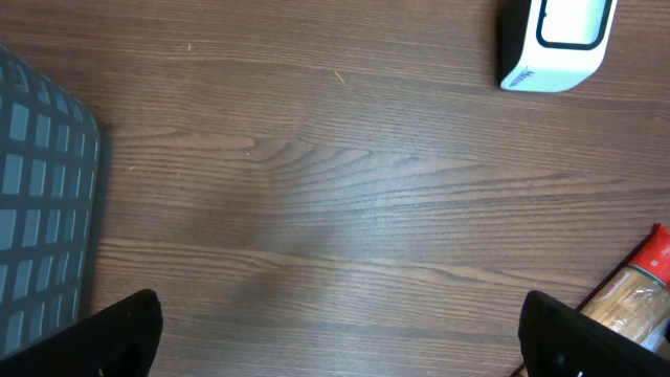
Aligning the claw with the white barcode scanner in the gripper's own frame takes 0.224 m to the right and 0.067 m up.
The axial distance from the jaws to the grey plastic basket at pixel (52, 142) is 0.189 m.
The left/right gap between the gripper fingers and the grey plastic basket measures 0.229 m to the left.
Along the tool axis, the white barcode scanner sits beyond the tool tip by 0.312 m.
